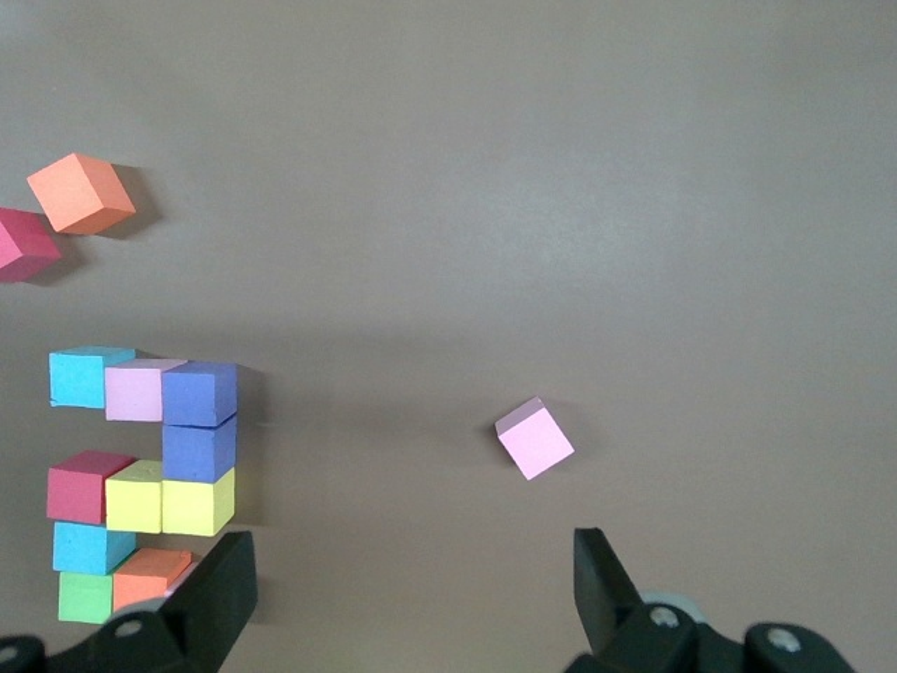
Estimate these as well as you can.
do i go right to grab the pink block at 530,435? yes
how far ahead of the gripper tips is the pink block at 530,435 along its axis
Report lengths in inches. 16.0
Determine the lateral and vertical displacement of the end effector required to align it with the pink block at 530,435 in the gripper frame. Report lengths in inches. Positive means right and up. (3.9, -3.6)
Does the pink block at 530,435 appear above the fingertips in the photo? yes
